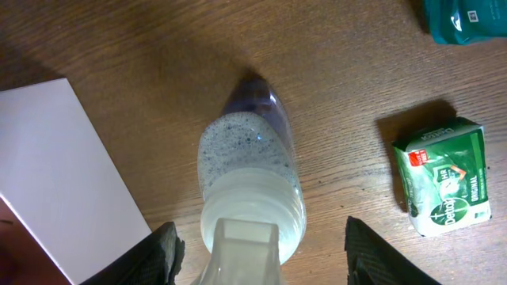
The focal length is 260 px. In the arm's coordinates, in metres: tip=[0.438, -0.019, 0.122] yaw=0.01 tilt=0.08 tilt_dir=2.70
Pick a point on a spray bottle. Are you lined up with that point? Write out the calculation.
Spray bottle: at (247, 150)
Where the gripper would land: (250, 236)
Error right in the picture: about -0.004 m
Error up in the picture: about 0.021 m
Picture right, in the arm's axes = (cos(yaw), sin(yaw)) = (cos(0.01), sin(0.01)) = (1.000, 0.010)
Picture up, in the arm's axes = (-sin(yaw), cos(yaw)) = (-0.010, 1.000)
Move = error right * picture right + error up * picture up = -0.004 * (1.000, 0.010) + 0.021 * (-0.010, 1.000) = (-0.004, 0.021) m
New position = tip + move = (0.438, -0.019) + (-0.004, 0.021) = (0.434, 0.002) m
Distance to move = sqrt((-0.004)^2 + 0.021^2) = 0.021 m
Lined up (within 0.02 m)? 0.021 >= 0.02, so no
